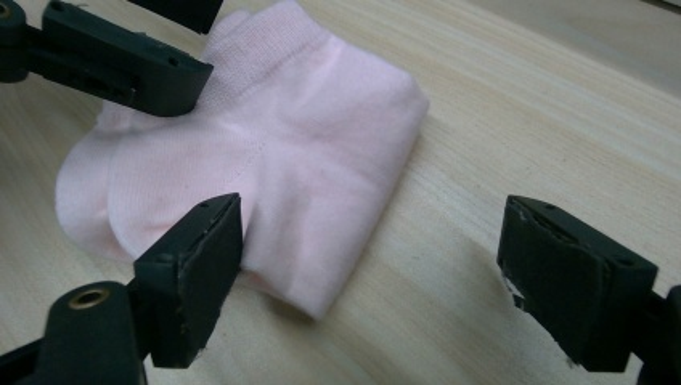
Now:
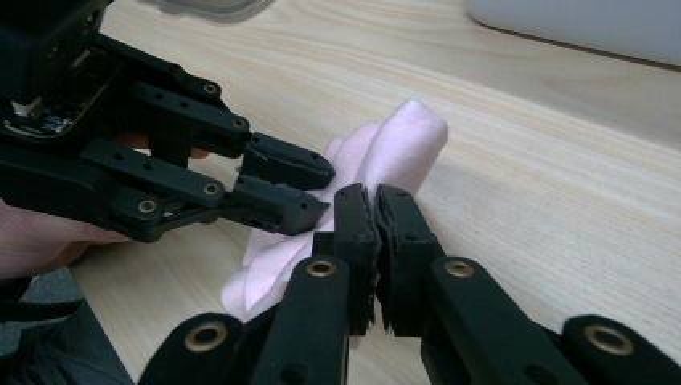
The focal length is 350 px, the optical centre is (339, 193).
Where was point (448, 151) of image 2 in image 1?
[447, 84]
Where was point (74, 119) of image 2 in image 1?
moved
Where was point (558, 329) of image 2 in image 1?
hidden
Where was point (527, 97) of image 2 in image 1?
[545, 33]
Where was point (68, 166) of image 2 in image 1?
out of view
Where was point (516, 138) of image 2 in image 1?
[529, 79]
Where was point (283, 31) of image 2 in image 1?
out of view
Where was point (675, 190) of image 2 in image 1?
out of view
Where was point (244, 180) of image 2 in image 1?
moved
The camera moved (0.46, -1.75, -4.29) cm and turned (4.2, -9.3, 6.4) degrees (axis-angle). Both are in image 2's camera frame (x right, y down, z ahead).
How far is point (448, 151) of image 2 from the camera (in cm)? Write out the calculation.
In image 1: (447, 84)
Lens distortion: small
Without the rotation = (447, 84) rotated by (-4.2, 9.3, -6.4) degrees = (497, 91)
Disparity in y = 91 - 151 = -60 px
Pixels from centre = 91 - 193 = -102 px
Depth = (focal length * move down - pixels from centre * move ahead) / disparity = (350 * (-1.75) - (-102) * (-4.29)) / (-60) = (-612.5 - 437.58) / (-60) = -1050.08 / (-60) = 17.5 cm
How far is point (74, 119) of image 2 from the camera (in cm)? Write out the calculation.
In image 1: it moved, so can't triangulate
Estimated depth ~ 12.1 cm
